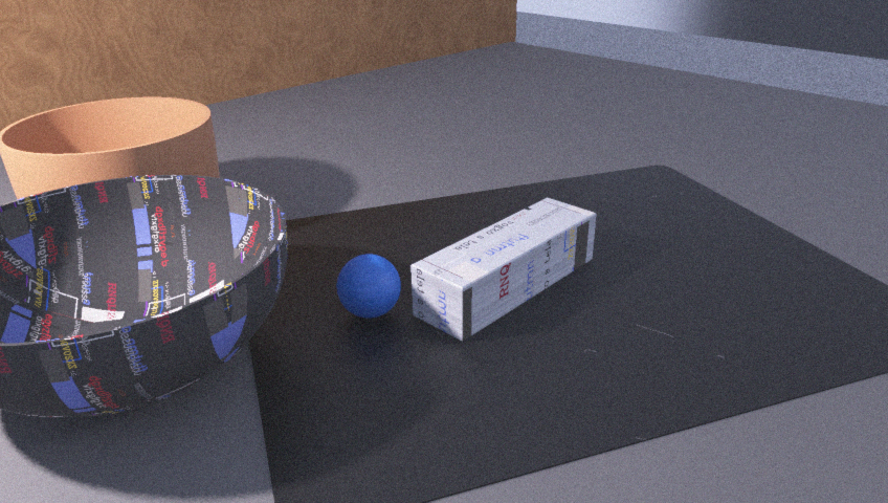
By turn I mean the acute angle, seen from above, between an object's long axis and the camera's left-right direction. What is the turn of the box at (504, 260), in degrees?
46 deg.
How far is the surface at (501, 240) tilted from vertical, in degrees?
90 deg.
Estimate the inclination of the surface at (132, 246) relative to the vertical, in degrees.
36 deg.
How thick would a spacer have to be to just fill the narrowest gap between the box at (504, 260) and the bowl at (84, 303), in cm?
8.0 centimetres.
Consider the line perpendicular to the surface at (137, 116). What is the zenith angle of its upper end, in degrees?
89 deg.
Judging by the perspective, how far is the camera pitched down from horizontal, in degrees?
27 deg.
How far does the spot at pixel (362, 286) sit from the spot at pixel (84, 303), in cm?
19.4 centimetres.
